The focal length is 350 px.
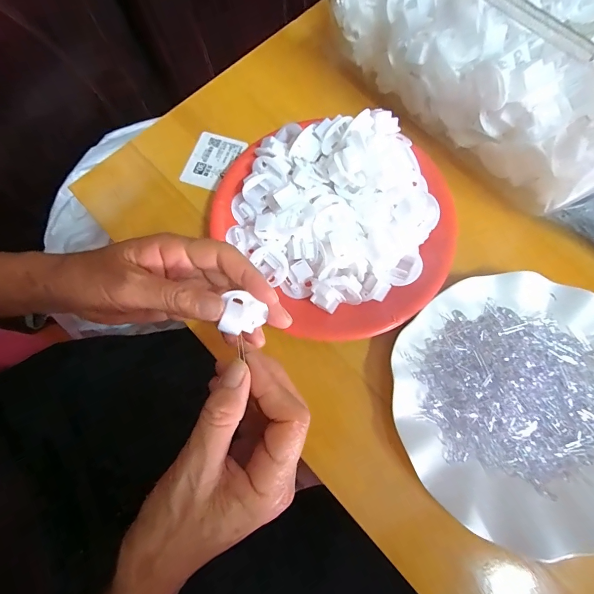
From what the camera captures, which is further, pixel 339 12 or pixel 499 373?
pixel 339 12

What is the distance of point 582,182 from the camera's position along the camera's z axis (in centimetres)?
26.1

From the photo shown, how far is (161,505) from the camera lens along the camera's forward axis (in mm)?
173

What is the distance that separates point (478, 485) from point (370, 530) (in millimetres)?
81

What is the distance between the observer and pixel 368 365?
0.912 feet

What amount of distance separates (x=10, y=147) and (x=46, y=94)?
115 mm

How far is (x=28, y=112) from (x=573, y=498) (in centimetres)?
76.3

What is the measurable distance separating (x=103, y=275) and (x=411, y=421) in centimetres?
22.4

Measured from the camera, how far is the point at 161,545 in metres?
0.171

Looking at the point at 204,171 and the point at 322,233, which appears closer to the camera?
the point at 322,233

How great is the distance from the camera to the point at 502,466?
0.246m

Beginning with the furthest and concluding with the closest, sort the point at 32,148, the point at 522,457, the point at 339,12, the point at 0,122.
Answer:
the point at 32,148 > the point at 0,122 > the point at 339,12 > the point at 522,457

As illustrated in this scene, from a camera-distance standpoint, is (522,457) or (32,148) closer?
(522,457)

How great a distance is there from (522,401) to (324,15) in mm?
411

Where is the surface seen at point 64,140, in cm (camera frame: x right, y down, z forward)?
(-38.2, -25.7, 57.1)

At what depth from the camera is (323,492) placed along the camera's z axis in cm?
45.2

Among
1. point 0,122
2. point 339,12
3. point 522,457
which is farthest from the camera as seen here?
point 0,122

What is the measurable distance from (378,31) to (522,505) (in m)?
0.377

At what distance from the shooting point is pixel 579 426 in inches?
9.49

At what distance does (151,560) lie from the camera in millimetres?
172

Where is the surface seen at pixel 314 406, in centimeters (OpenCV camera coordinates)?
(1.4, 8.9, 28.3)

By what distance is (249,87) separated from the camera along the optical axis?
36.9 cm

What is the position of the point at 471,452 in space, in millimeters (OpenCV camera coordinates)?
(122, 109, 245)
